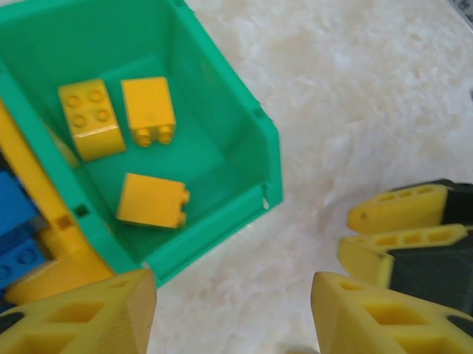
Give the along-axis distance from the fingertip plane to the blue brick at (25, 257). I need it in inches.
approximately 2.8 inches
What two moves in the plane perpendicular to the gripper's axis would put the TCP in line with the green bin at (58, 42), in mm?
left: 115 millimeters / up: 70 millimeters
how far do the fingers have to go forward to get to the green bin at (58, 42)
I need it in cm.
approximately 13.7 centimeters
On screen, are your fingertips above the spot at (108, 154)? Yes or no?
no
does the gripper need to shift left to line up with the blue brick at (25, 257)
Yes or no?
yes
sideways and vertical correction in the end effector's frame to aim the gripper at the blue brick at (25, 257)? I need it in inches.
left: 5.2 inches / down: 2.1 inches
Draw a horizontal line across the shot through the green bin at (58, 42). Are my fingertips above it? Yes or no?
no
